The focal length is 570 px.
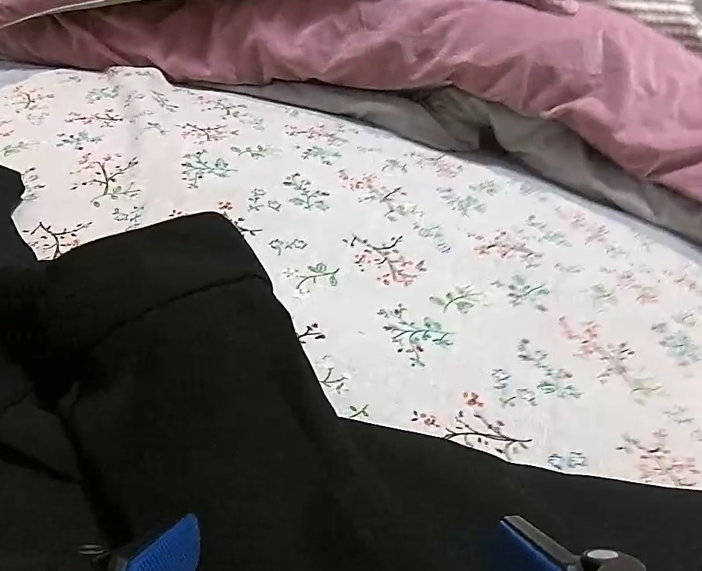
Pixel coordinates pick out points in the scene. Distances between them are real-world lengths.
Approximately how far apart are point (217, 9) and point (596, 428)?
544 millimetres

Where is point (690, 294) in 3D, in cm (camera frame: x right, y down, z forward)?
(29.4, -0.4, 43.8)

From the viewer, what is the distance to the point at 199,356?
0.18 m

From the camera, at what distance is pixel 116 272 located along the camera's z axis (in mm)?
194

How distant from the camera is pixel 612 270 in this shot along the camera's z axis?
42.3cm

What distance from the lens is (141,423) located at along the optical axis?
0.17 m

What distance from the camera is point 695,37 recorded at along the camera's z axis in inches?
31.21

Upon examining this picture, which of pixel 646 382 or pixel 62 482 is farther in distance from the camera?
pixel 646 382

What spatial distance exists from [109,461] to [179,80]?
0.51m

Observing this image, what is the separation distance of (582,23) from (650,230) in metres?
0.22

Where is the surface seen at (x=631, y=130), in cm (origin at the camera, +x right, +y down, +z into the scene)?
(27.1, -16.3, 50.5)

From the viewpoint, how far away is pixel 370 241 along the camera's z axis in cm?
36.4

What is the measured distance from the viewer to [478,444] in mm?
242

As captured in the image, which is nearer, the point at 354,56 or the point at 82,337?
the point at 82,337

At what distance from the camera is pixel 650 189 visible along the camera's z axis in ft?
1.74

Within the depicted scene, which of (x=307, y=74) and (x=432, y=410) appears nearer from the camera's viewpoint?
(x=432, y=410)

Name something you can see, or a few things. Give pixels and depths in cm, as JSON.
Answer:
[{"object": "floral bedsheet", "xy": [518, 296], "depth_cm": 35.4}, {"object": "pink duvet", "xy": [441, 34], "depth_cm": 50.6}]

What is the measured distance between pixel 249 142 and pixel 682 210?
432mm
